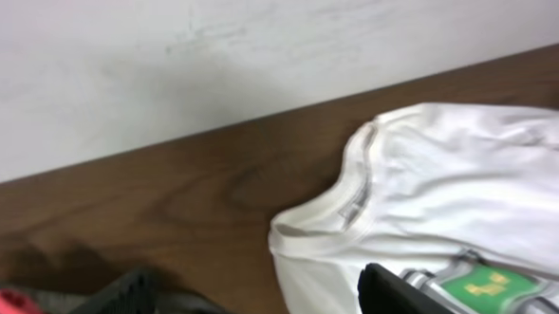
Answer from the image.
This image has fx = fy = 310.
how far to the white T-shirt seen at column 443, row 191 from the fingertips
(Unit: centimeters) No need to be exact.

34

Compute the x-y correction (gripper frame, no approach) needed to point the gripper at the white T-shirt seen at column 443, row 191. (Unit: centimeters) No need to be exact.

right by 22, down by 10

